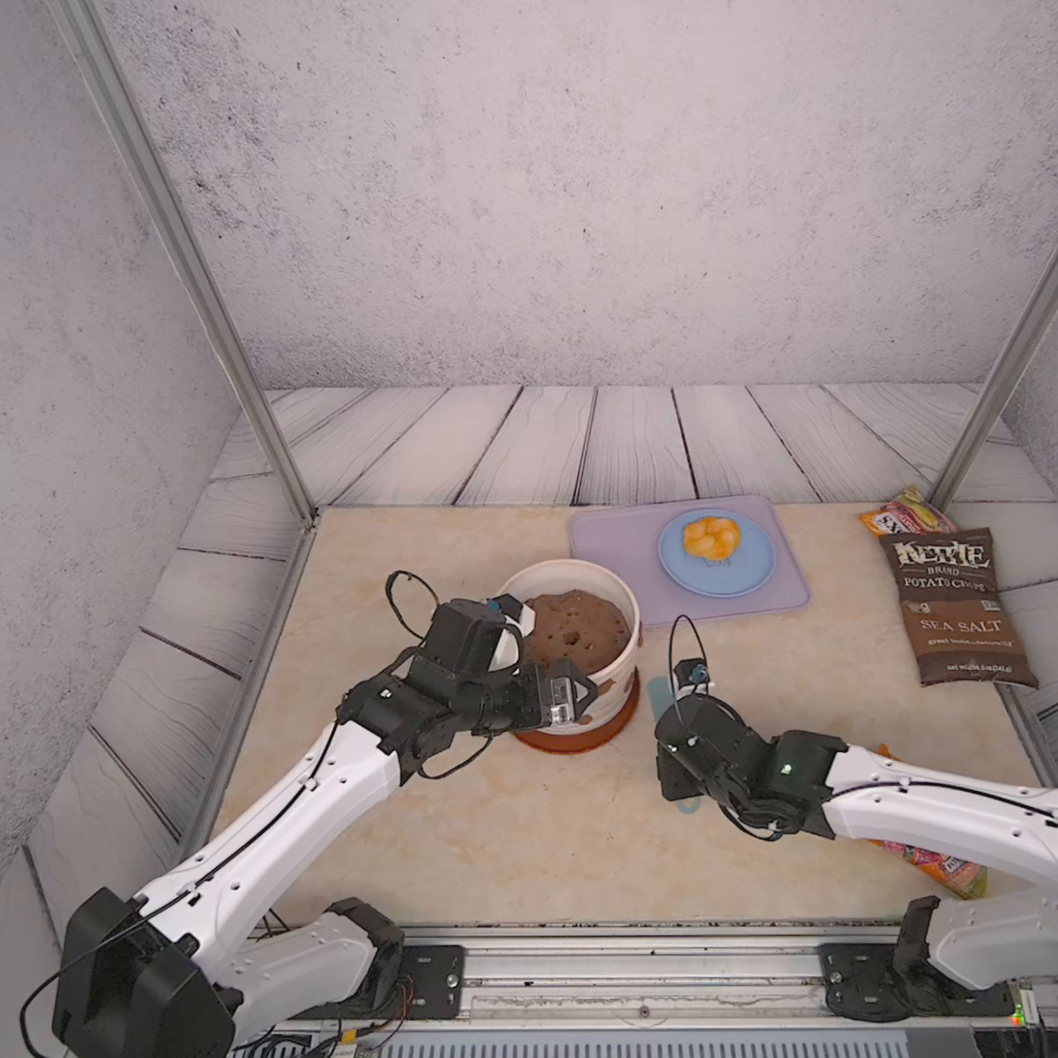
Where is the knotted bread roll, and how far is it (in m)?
(710, 537), 1.138 m
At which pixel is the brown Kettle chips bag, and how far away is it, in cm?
(958, 632), 102.8 cm
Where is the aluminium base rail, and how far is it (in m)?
(546, 977), 0.760 m
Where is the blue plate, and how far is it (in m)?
(709, 552), 1.132 m
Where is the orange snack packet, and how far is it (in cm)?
(908, 514), 117.3 cm
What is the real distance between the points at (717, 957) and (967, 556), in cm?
74.3
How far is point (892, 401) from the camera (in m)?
1.11
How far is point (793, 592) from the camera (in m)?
1.10
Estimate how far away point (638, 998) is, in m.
0.74
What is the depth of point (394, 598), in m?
0.64
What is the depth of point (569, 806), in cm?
88.7
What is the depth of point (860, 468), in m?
1.21
